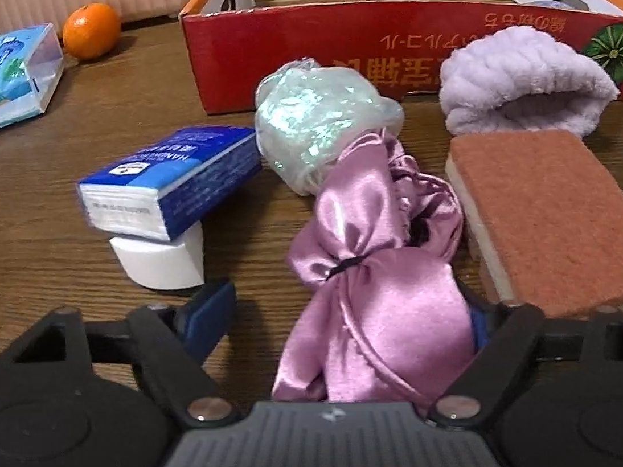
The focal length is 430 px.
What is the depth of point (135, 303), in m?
0.16
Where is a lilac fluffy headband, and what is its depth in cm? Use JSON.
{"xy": [521, 85], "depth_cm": 19.3}
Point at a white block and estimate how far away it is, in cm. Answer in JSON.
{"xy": [162, 261], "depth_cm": 15.3}
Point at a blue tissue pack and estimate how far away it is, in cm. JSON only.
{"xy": [173, 181], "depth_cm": 15.0}
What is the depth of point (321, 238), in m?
0.14
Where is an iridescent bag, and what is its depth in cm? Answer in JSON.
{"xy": [316, 125], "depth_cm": 17.6}
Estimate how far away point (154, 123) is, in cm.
26.9
